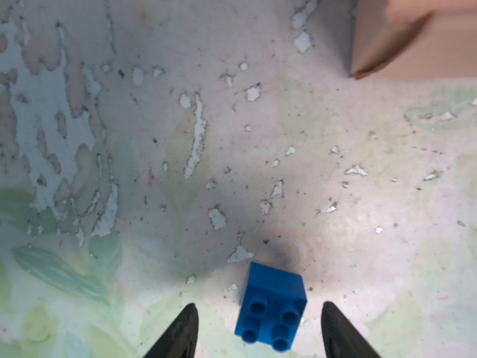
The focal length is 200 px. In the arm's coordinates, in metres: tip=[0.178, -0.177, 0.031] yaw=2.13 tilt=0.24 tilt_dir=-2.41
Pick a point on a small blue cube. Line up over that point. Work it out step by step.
Small blue cube: at (275, 301)
Going straight down, the gripper lands at: (256, 303)
Gap right in the image ≈ 0.009 m
Gap up in the image ≈ 0.000 m
Image right, in the arm's axes = (cos(yaw), sin(yaw)) = (cos(2.13), sin(2.13)) = (-0.531, 0.848)
Image up, in the arm's axes = (-sin(yaw), cos(yaw)) = (-0.848, -0.531)
Move = gap right · image right + gap up · image up = 0.009 · (-0.531, 0.848) + 0.000 · (-0.848, -0.531) = (-0.005, 0.008) m
Goal = tip + move = (0.178, -0.177) + (-0.005, 0.008) = (0.173, -0.169) m
Distance to move = √((-0.005)² + 0.008²) = 0.009 m
Already lined up (within 0.02 m)? 0.009 < 0.02, so yes
